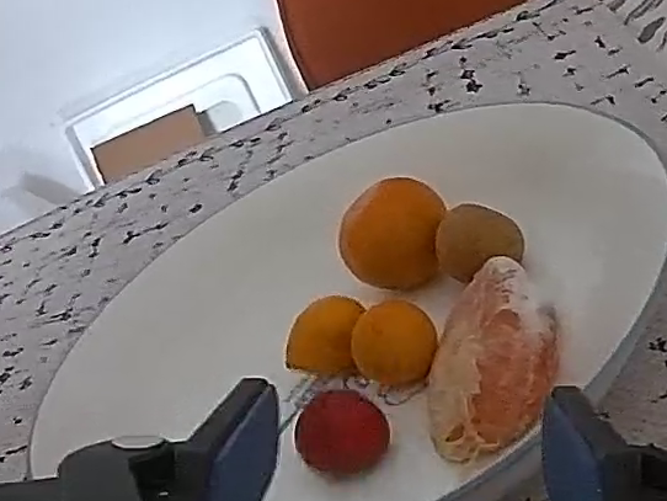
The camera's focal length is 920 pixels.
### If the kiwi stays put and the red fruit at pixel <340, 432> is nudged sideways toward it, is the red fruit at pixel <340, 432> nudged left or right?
right

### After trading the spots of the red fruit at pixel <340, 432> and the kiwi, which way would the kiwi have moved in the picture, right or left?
left

